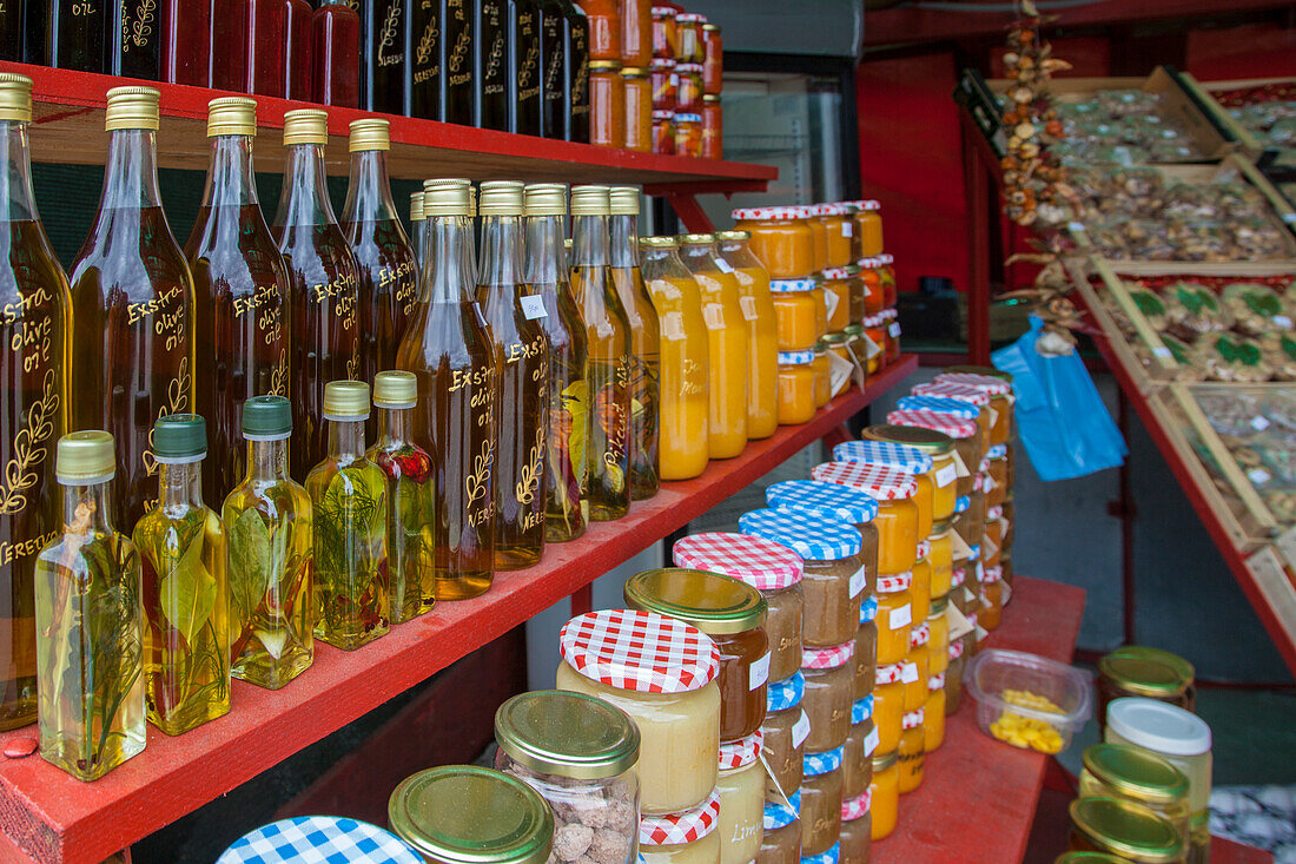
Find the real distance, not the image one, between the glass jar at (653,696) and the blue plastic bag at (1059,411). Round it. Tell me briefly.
Estimated: 1.46 m.
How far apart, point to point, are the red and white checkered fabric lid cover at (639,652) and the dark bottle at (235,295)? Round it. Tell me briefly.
I get 0.30 m.
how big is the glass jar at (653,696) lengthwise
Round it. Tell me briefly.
Roughly 0.12 m at its longest.
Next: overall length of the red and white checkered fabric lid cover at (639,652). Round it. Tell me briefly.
Estimated 0.09 m.
